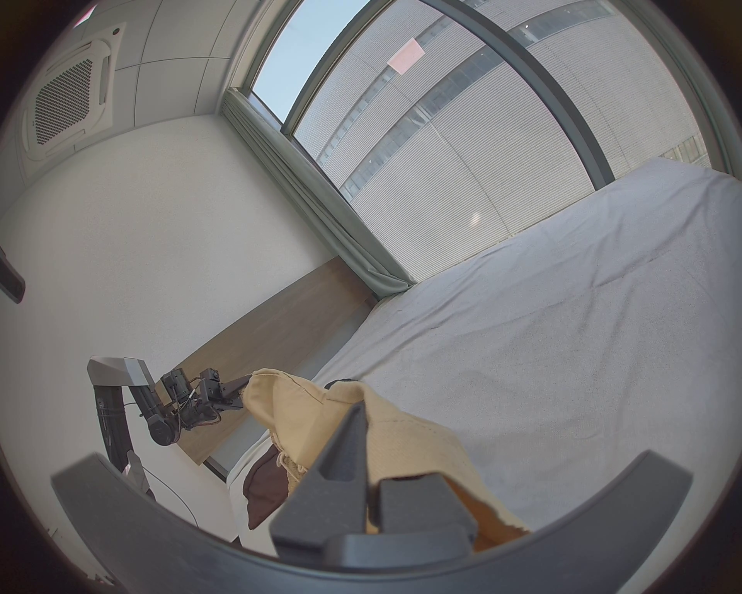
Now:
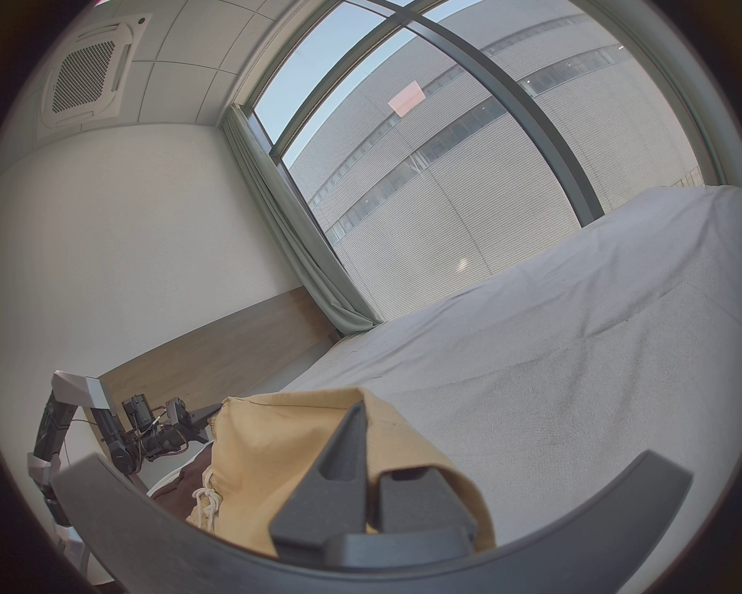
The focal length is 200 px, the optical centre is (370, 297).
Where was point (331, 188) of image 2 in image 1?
[352, 159]
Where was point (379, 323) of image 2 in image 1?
[414, 283]
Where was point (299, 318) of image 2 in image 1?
[339, 287]
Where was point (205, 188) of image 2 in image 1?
[224, 176]
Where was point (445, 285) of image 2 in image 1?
[472, 245]
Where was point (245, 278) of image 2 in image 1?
[283, 257]
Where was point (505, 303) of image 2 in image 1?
[532, 261]
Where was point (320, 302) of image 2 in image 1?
[357, 269]
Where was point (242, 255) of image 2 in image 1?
[275, 235]
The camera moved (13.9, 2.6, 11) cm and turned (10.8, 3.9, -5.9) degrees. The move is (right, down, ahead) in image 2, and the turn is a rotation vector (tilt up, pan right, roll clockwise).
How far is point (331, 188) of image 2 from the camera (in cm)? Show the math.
Same point in image 1: (352, 159)
Lens distortion: too large to triangulate
Depth by eye ~ 121.6 cm
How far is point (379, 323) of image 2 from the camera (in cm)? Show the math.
Same point in image 1: (414, 283)
Lens distortion: small
Without the rotation = (414, 283) rotated by (-10.8, -3.9, 5.9) degrees = (399, 325)
Shift in x = 399 - 379 = 20 px
Pixels from centre = 399 - 370 = 29 px
Depth = (focal length * move right - pixels from centre * move ahead) / shift = (200 * 13.9 - 29 * 11) / 20 = (2780 - 319) / 20 = 2461 / 20 = 123.0 cm
